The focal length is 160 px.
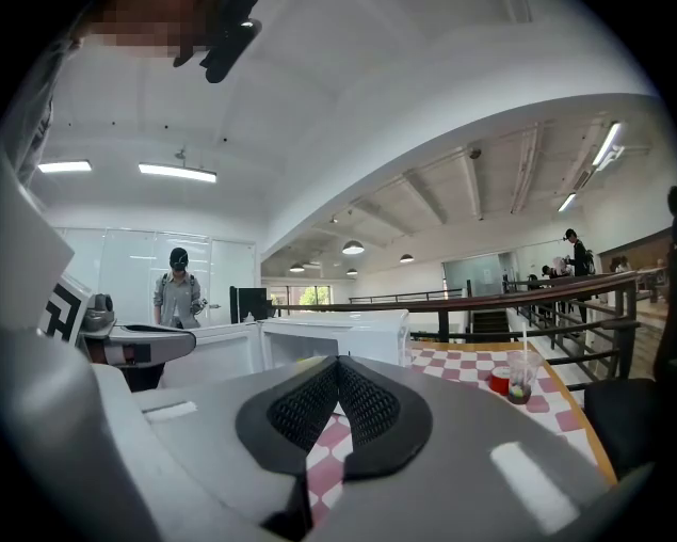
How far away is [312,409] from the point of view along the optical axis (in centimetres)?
7.2

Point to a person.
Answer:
(181, 291)

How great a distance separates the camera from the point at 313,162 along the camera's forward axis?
1.902 m

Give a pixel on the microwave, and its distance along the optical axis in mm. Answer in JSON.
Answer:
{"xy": [339, 332], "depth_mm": 352}

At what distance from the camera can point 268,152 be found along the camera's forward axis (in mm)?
2230

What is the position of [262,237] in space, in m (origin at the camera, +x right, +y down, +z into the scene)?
(-1.640, -0.733, 3.271)

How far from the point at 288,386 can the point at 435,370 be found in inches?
26.53

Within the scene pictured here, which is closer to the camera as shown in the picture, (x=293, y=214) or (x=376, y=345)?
(x=376, y=345)

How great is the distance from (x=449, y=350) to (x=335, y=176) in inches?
71.88

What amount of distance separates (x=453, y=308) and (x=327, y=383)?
3.122ft

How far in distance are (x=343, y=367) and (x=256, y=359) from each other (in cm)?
49.6

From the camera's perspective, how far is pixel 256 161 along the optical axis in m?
2.371

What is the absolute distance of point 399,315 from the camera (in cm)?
38.9

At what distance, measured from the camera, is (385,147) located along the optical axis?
117.1 centimetres

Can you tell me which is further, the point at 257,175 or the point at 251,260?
the point at 251,260

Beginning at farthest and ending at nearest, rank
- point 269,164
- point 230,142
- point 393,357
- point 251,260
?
point 251,260 → point 269,164 → point 230,142 → point 393,357

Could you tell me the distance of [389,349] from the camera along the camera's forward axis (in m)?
0.264

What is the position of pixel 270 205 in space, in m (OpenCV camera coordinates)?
(-1.381, -1.335, 3.000)

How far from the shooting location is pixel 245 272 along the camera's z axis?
3063 mm
